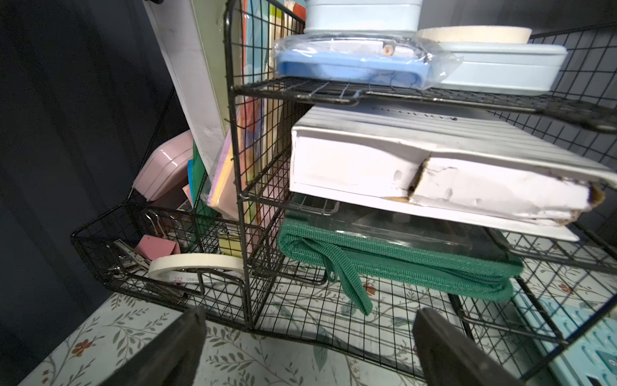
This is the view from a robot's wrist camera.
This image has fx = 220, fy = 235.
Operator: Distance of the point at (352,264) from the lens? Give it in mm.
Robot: 167 mm from the camera.
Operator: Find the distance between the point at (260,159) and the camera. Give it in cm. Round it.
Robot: About 19 cm.
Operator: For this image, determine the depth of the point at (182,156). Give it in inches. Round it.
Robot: Looks like 9 in.
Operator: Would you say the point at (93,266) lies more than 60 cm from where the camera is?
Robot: no
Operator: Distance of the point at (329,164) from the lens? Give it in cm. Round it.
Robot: The point at (329,164) sits about 14 cm away.
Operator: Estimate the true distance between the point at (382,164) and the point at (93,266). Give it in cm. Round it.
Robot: 33 cm
